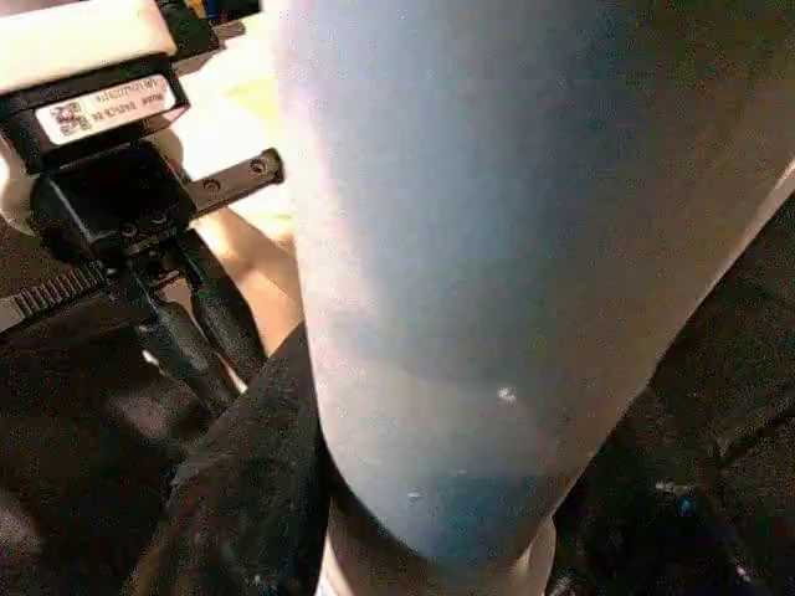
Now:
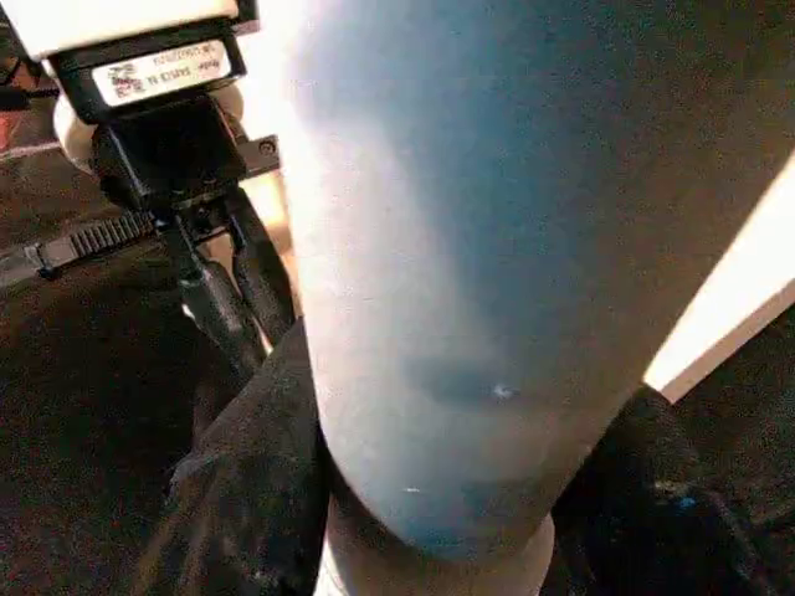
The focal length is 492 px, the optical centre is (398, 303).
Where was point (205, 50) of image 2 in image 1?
[148, 85]
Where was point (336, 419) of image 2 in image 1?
on the gripper
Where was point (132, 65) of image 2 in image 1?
[76, 103]
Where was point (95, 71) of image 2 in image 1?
[38, 111]
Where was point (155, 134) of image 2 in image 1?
[102, 174]
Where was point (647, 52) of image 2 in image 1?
on the gripper
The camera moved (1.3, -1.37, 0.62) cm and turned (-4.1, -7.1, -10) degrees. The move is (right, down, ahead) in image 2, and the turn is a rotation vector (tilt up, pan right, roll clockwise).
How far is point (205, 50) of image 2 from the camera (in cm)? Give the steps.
Same point in image 1: (148, 85)
Lens distortion: small
Corrected for the turn = (148, 85) rotated by (4.1, 7.1, 10) degrees = (256, 19)
Disparity in x = 256 − 205 = 51 px
Pixels from centre = 256 − 398 = -142 px
Depth = (focal length × move right − pixels from centre × move ahead) ÷ disparity = (492 × 1.3 − (-142) × 0.62) ÷ 51 = (639.6 − (-88.04)) ÷ 51 = 727.64 ÷ 51 = 14.3 cm
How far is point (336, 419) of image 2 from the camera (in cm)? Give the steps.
Same point in image 1: it moves with the camera, so can't triangulate
Estimated depth ≈ 6.8 cm
